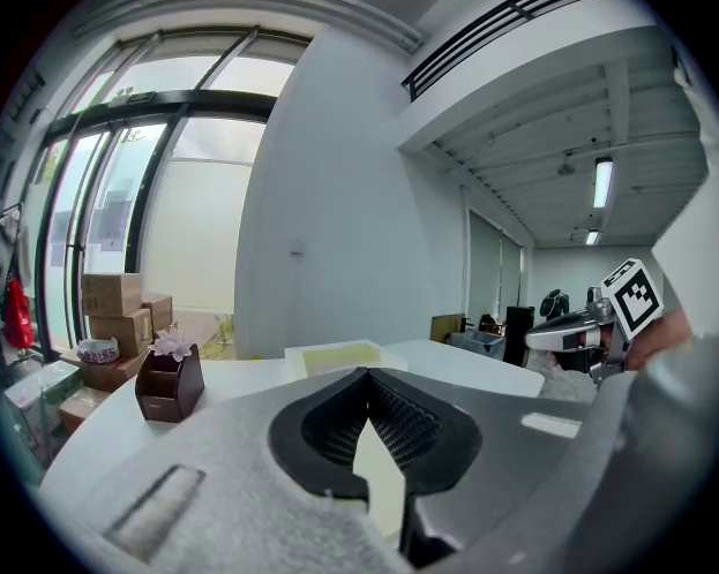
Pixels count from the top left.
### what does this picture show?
it's a fisheye view from a gripper at a white table in a bright, high-ceilinged room with boxes stacked by the windows.

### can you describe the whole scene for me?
a gripper with black textured fingers is in the foreground over a white table, with a dark brown organizer holding a pale pink flower off to the left. behind it are stacked cardboard boxes, tall black-framed windows and a plain white wall. on the right, a hand is near another device with a black and white marker cube on it, and the room stretches back under ceiling lights.

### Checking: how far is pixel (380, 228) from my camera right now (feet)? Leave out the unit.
4.4

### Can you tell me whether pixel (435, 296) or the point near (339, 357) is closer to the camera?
point near (339, 357)

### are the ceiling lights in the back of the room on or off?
they're on.

